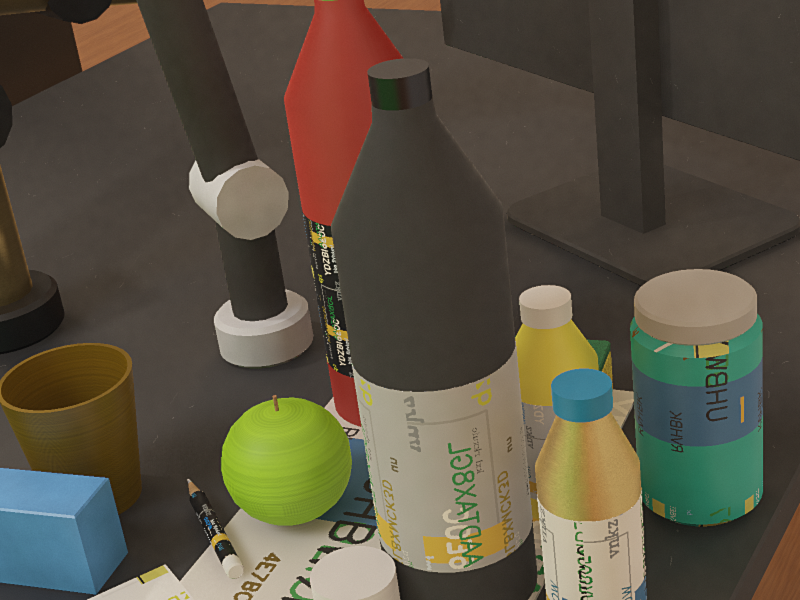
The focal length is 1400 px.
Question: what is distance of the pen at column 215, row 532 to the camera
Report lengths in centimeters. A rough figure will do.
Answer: 87 centimetres

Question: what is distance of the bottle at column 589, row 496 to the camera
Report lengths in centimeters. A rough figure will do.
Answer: 69 centimetres

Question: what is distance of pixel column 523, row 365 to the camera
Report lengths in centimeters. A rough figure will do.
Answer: 82 centimetres

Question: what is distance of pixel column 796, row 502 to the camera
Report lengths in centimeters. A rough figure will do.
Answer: 88 centimetres

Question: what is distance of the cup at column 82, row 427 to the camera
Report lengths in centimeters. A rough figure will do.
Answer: 87 centimetres

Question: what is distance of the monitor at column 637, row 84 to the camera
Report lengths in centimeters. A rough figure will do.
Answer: 112 centimetres

